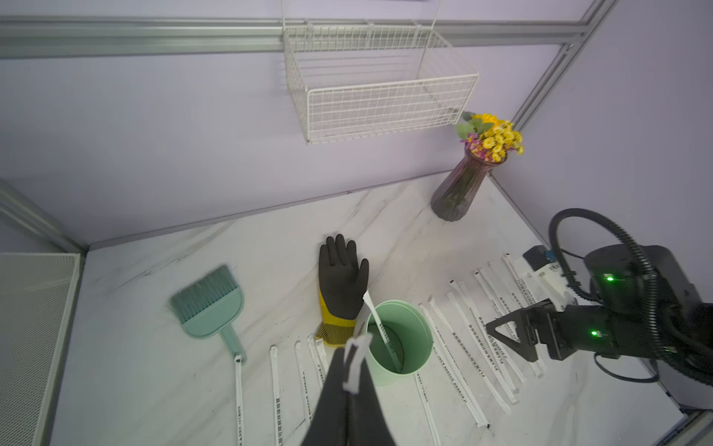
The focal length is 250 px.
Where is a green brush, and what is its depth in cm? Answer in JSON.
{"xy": [206, 305], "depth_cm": 50.9}
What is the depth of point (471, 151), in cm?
56.0
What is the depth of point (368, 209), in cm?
70.9
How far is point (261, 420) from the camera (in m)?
0.428
